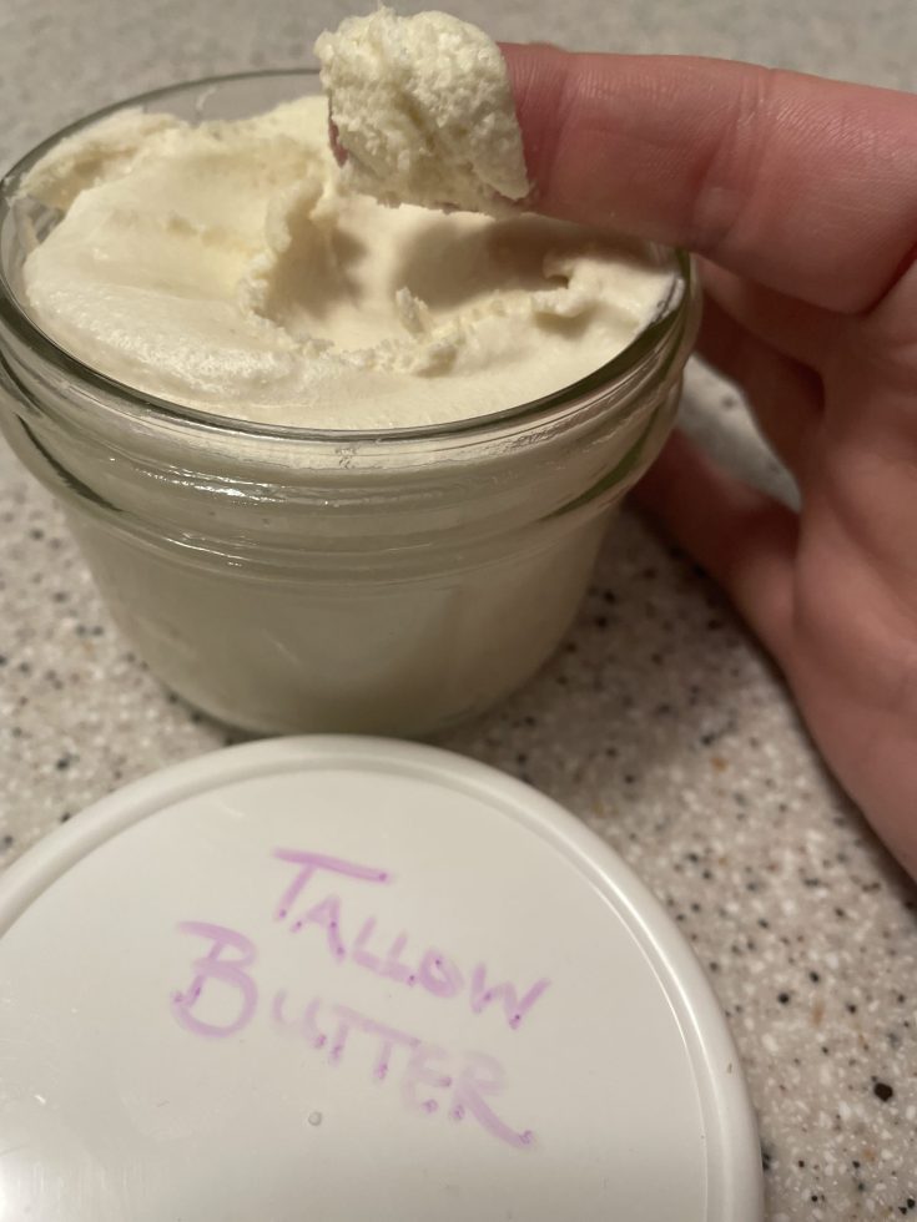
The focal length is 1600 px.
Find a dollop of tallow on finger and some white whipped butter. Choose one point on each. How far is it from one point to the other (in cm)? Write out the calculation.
Dollop of tallow on finger: at (423, 112), depth ≈ 15.2 cm
White whipped butter: at (311, 282), depth ≈ 16.7 cm
Offset across the image ≈ 1.8 cm
Depth offset = 16.7 - 15.2 = 1.5 cm
Distance = sqrt(offset across the image^2 + depth offset^2) = sqrt(1.8^2 + 1.5^2) = 2.3 cm
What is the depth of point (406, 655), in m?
0.170
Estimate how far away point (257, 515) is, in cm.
15.2
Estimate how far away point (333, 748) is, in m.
0.174
